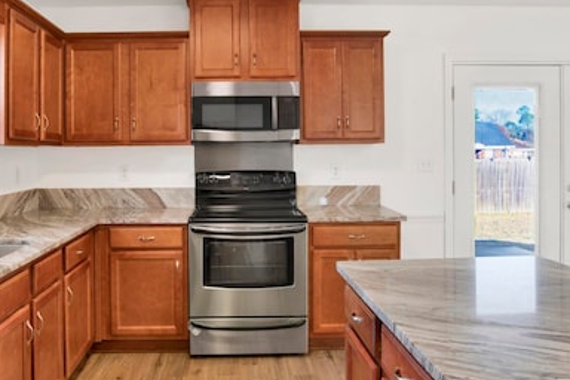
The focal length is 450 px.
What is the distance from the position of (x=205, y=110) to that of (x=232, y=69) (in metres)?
0.35

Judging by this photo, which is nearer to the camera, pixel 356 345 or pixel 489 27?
pixel 356 345

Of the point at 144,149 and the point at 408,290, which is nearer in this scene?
the point at 408,290

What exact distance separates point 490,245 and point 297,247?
5.94 ft

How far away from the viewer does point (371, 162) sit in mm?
3722

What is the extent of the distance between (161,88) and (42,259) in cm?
159

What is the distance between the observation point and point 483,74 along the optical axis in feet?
12.4

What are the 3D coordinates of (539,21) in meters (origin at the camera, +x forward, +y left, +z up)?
(3.82, -2.02, 1.37)

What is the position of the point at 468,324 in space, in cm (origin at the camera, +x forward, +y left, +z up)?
(119, -44, -32)

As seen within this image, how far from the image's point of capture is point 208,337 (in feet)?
9.60

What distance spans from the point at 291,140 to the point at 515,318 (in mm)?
2175

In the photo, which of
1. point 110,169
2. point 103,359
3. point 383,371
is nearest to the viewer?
point 383,371

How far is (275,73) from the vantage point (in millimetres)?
3154

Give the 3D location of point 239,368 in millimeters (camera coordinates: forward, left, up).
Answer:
(2840, 297, -1098)

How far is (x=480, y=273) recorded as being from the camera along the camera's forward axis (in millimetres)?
1644

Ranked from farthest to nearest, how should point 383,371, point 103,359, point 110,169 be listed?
point 110,169 > point 103,359 > point 383,371

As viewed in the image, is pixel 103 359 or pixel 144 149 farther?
pixel 144 149

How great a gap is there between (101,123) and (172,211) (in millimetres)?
842

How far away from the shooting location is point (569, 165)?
154 inches

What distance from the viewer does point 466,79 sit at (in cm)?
375

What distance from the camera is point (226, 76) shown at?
311cm

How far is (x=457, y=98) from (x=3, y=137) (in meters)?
3.29

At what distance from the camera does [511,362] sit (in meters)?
0.99
